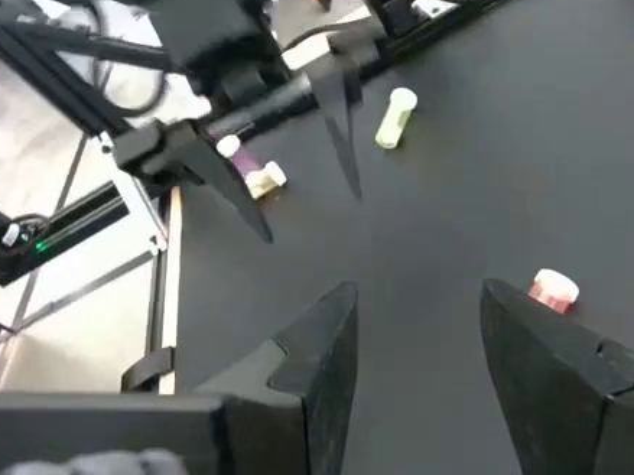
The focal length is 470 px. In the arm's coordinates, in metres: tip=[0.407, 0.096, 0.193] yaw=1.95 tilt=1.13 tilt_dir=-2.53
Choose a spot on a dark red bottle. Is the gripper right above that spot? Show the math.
Dark red bottle: pixel (553, 290)
Spot straight below the gripper: below the image
Error right in the image ≈ 0.024 m
Error up in the image ≈ 0.099 m
Image right, in the arm's axes = (cos(yaw), sin(yaw)) = (cos(1.95), sin(1.95)) = (-0.370, 0.929)
Image up, in the arm's axes = (-sin(yaw), cos(yaw)) = (-0.929, -0.370)
Move = error right × image right + error up × image up = 0.024 × (-0.370, 0.929) + 0.099 × (-0.929, -0.370) = (-0.101, -0.014) m
Goal = tip + move = (0.407, 0.096) + (-0.101, -0.014) = (0.306, 0.082) m
Distance to move = √((-0.101)² + (-0.014)²) = 0.102 m
Lined up (within 0.02 m)? 0.102 ≥ 0.02, so no
